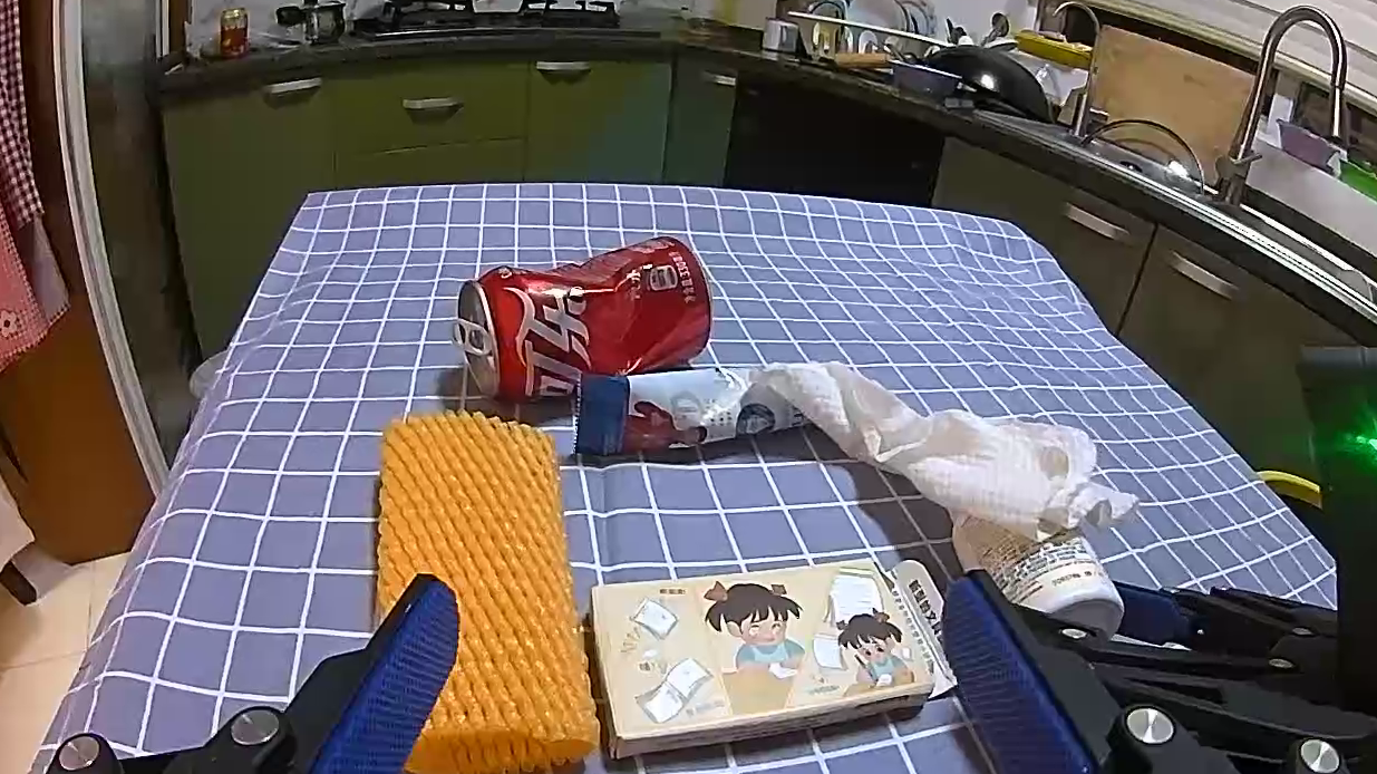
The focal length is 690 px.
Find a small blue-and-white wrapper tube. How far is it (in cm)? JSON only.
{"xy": [675, 416], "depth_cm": 27.6}
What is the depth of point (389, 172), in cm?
138.8
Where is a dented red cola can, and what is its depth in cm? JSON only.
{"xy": [585, 317], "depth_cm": 28.9}
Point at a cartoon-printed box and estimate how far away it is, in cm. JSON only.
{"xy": [765, 651], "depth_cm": 19.2}
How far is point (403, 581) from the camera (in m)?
0.18
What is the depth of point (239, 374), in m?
0.30
